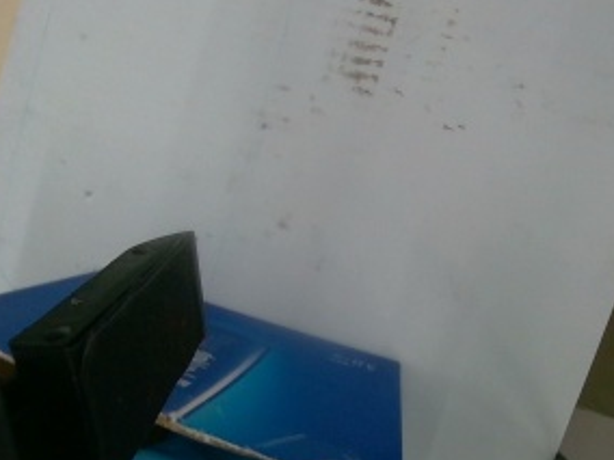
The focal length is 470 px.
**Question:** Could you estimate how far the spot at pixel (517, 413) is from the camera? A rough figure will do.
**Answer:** 34 centimetres

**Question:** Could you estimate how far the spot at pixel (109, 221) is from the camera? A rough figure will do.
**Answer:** 38 centimetres

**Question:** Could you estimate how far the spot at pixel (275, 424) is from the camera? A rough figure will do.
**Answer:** 23 centimetres

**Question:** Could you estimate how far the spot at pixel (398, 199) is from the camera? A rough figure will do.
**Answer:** 35 centimetres

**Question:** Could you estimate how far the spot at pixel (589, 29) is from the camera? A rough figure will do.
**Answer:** 32 centimetres

